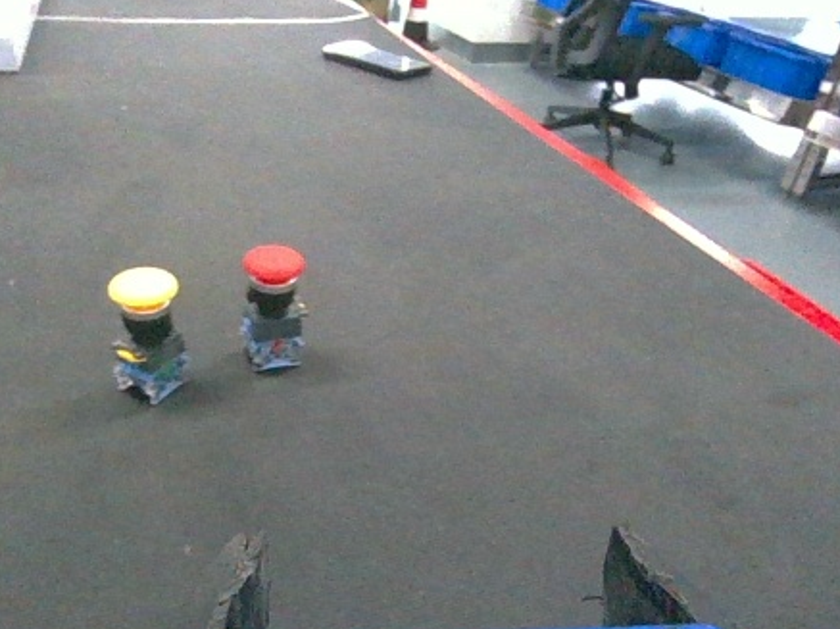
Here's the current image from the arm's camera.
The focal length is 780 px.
### Work out how far the red push button seen at (271, 301) is from the camera's viewpoint. Answer in inches. Digits only.
19.5

### How wide is the red push button seen at (271, 301) from the gripper's point of view? Answer in inches. Digits only.
1.4

### What's the range from the camera to the yellow push button seen at (145, 331)? Answer in inches. Digits only.
18.2

### What's the span of the red push button seen at (271, 301) along its longest direction? Answer in inches. Digits only.
3.3

### So how far is the red push button seen at (271, 301) from the yellow push button seen at (145, 331)? Answer in inches. Digits only.
3.2

